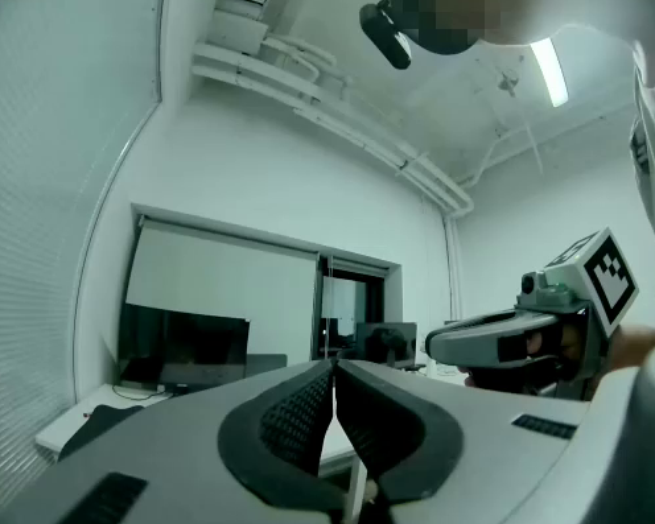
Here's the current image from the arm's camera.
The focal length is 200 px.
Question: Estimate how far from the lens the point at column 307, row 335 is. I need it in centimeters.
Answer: 153.8 cm

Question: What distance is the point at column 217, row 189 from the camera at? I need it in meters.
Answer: 1.275 m

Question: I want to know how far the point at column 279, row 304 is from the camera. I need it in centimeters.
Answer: 148.3 cm

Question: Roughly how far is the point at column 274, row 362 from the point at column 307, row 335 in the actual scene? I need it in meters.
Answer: 0.438 m

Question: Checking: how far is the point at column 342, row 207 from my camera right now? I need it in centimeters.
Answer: 182.7 cm

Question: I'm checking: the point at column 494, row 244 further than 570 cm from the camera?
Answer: Nope

